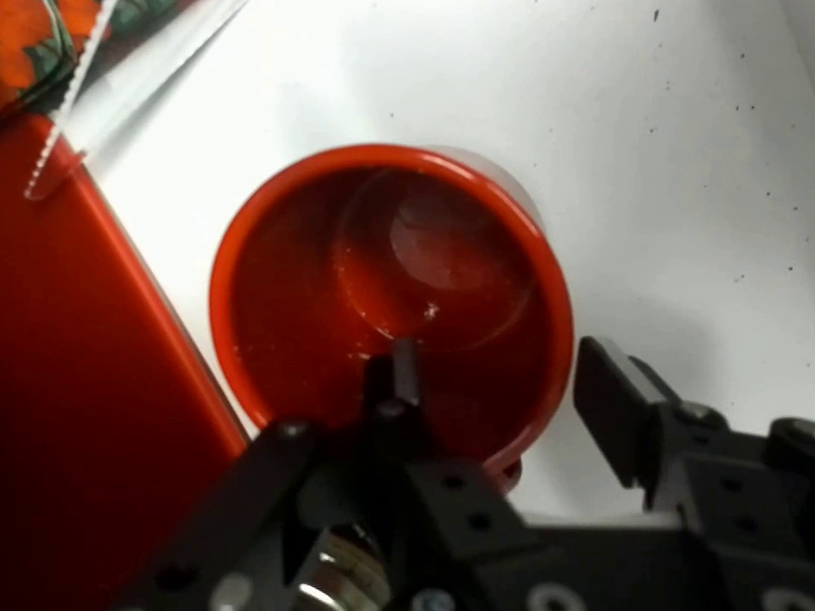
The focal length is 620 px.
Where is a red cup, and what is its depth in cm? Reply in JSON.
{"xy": [385, 247], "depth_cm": 21.1}
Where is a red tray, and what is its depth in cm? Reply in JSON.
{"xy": [33, 404], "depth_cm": 28.2}
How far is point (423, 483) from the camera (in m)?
0.096
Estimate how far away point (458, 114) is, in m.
0.204
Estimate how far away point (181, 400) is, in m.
0.257
